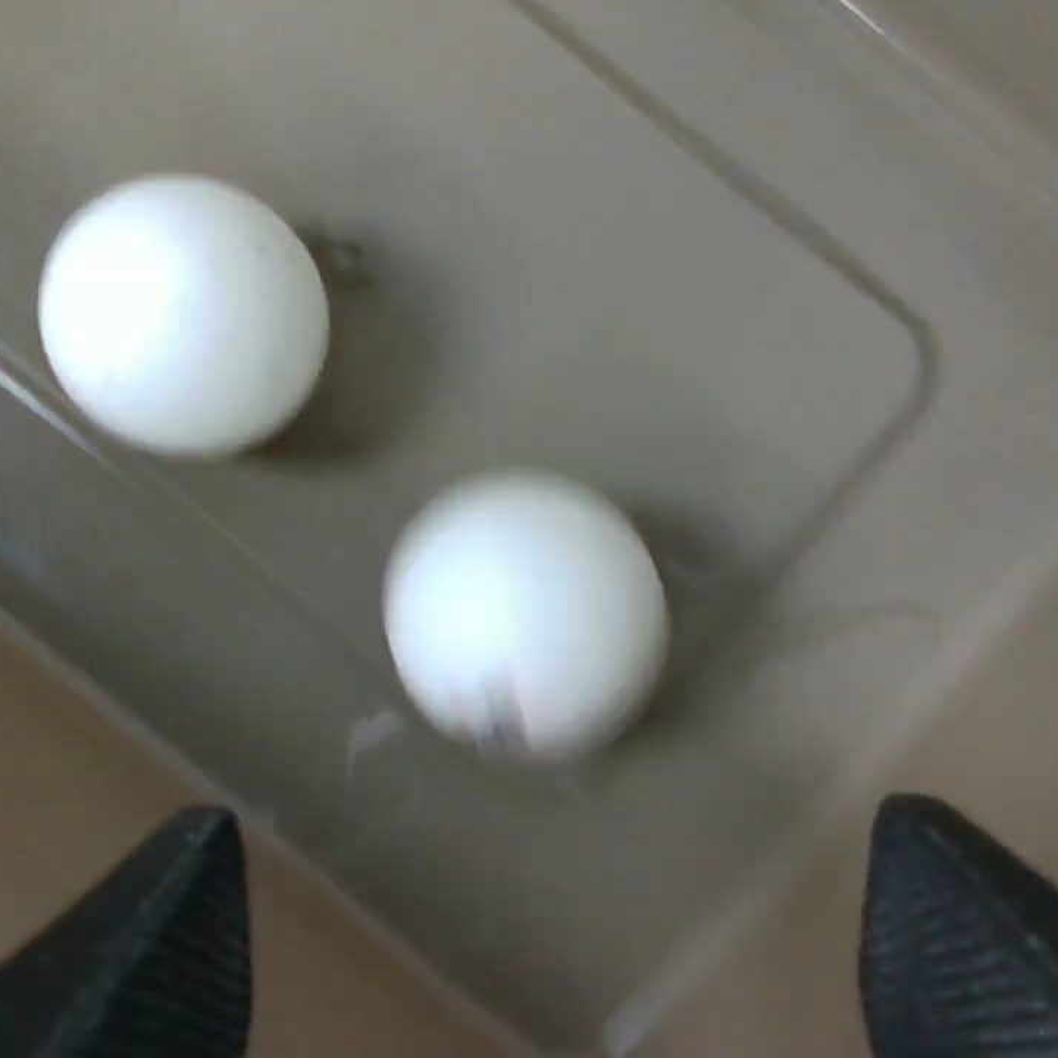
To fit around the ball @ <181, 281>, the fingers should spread 4 cm.
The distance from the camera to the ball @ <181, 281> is 17 cm.
